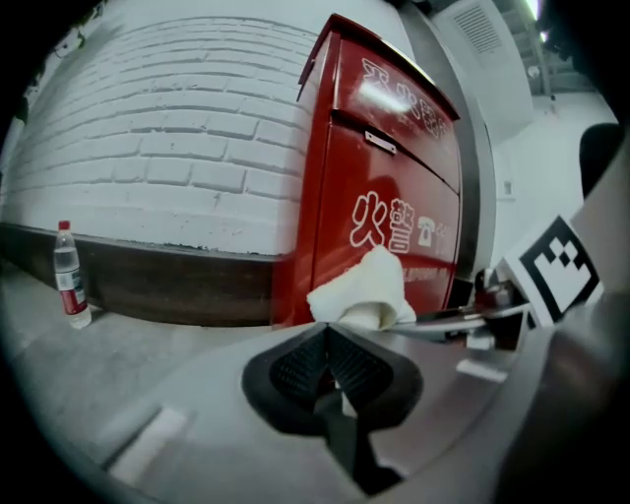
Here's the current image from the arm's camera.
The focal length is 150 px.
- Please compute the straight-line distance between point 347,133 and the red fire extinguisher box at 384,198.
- 7.4cm.
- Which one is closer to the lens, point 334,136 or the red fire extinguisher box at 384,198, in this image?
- Point 334,136.
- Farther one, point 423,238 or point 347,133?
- Point 423,238.
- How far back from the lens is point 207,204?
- 26.6cm.
